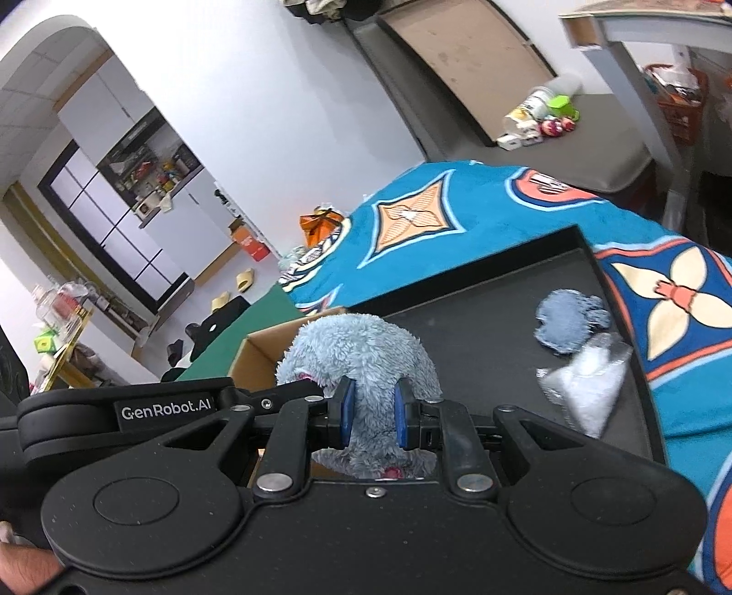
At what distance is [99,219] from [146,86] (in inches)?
82.68

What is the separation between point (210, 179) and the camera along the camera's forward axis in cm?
231.4

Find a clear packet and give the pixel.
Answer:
(587,388)

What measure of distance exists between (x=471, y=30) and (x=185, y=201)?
2.40 metres

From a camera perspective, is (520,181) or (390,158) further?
(390,158)

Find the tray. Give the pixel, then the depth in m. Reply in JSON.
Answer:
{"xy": [480, 329], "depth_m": 0.335}

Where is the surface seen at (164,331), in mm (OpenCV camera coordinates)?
(-1810, 259, 2521)

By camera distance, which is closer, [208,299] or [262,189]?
[262,189]

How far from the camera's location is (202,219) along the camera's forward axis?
242.7cm

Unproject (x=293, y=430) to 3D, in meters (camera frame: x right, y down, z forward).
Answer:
(-0.020, 0.031, 0.077)

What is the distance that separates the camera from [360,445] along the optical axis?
0.416 feet

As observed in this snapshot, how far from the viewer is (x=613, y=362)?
17.9 cm

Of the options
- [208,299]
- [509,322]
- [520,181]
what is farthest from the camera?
[208,299]

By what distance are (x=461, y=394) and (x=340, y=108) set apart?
152.9 cm

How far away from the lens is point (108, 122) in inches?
71.59

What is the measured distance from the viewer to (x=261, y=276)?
6.493 ft

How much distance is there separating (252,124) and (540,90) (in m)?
1.21

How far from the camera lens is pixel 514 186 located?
1.494ft

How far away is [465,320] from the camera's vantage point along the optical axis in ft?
1.16
